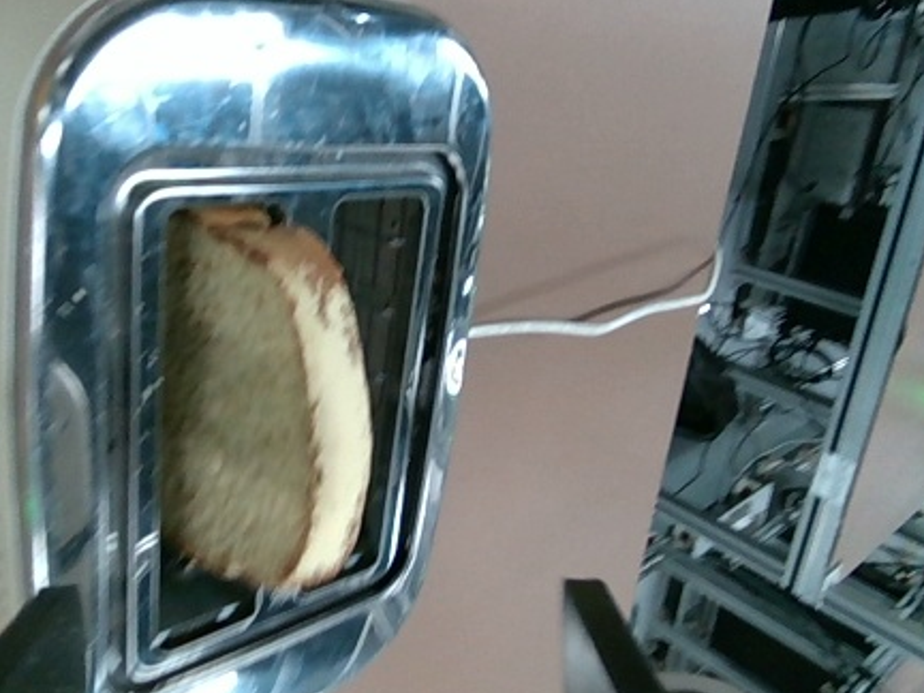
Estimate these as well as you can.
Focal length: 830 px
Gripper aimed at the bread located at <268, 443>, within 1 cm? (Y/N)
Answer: N.
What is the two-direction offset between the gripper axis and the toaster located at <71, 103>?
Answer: Move 2.2 in left and 3.9 in up.
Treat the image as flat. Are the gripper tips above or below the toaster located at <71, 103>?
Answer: In the image, the gripper tips are below the toaster located at <71, 103>.
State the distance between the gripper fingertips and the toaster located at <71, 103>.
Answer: Distance is 4.7 in.
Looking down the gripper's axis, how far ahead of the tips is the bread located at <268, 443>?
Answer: Around 2.3 in forward.
